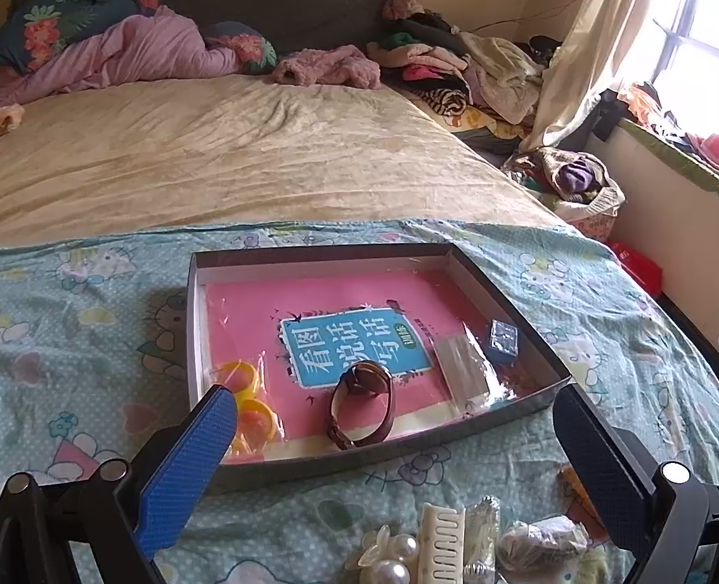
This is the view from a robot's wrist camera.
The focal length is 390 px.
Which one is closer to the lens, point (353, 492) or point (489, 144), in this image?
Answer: point (353, 492)
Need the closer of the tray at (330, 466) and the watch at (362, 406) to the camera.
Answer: the tray
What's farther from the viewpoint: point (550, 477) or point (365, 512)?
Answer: point (550, 477)
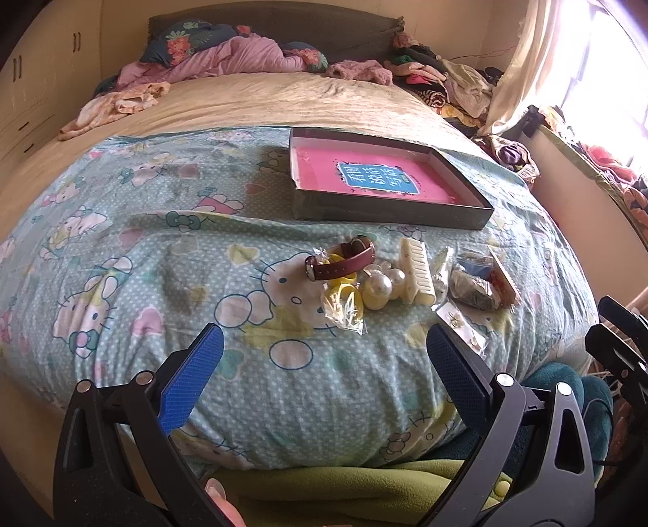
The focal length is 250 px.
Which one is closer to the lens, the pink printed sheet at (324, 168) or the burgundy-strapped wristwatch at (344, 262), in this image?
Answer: the burgundy-strapped wristwatch
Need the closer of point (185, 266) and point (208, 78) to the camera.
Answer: point (185, 266)
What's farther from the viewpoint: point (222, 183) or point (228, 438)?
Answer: point (222, 183)
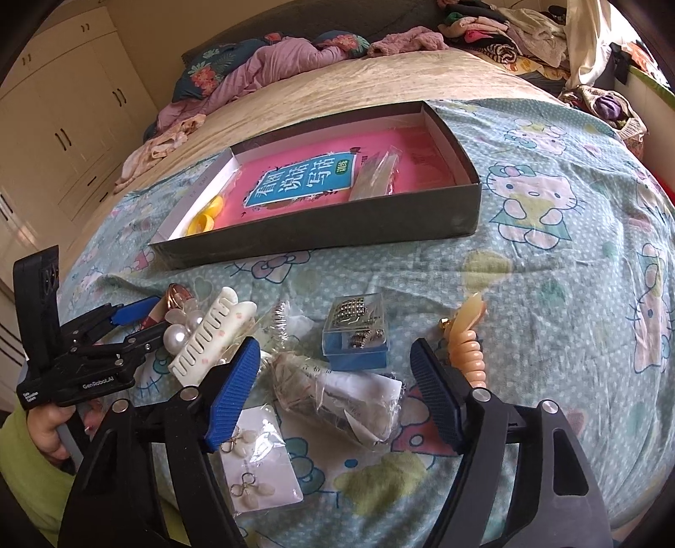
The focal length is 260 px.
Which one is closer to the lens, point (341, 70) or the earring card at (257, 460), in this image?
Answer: the earring card at (257, 460)
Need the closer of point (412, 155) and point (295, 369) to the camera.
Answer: point (295, 369)
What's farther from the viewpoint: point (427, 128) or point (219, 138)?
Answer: point (219, 138)
